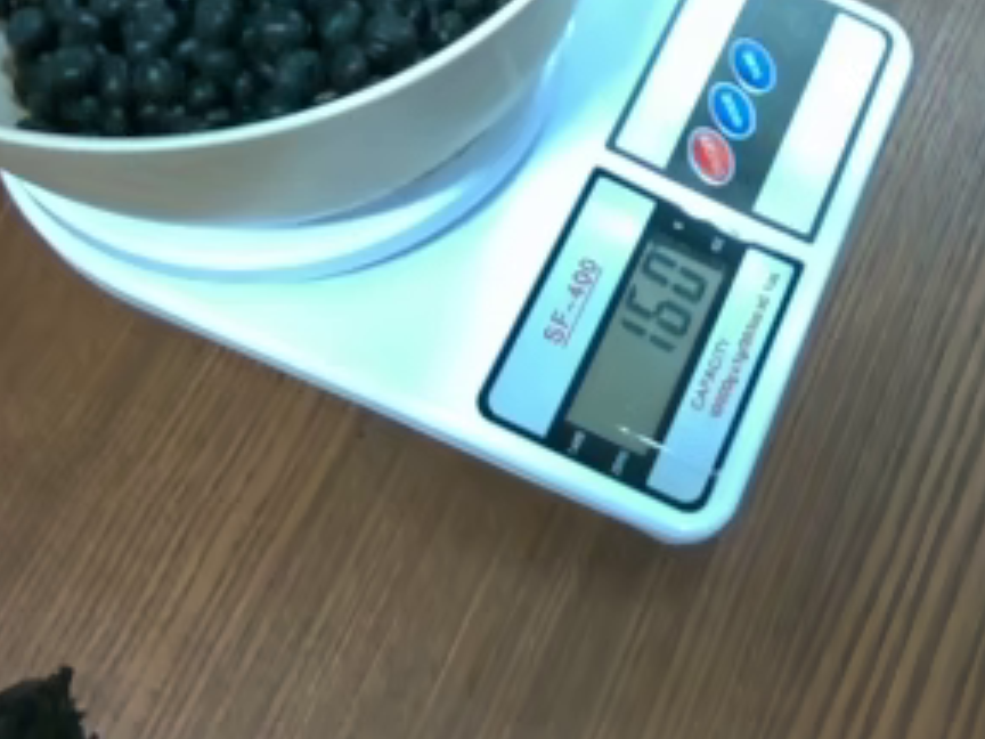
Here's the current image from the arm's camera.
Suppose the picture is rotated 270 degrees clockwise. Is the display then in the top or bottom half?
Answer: top
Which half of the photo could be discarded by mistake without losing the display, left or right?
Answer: left
